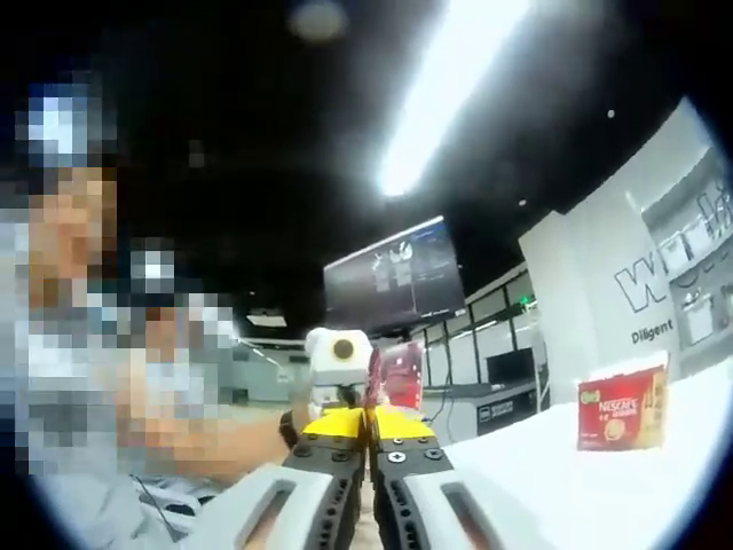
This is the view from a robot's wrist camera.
### Figure out whether the surface at (494, 403) or the surface at (542, 224) is nearer the camera.
the surface at (494, 403)

### Say the depth of the surface at (474, 314). [m]
4.33 meters

### How far is the surface at (373, 301) from me, looking through this camera? [m]
0.90 meters

### Can you estimate how far the surface at (321, 221) is from the surface at (373, 301)? [m]
1.83 meters

### For my depth test, please say which of the surface at (321, 221) and the surface at (452, 114) is the farther object.
the surface at (321, 221)

### From this vantage point, how far off is the surface at (328, 211)? [m]
2.32 meters

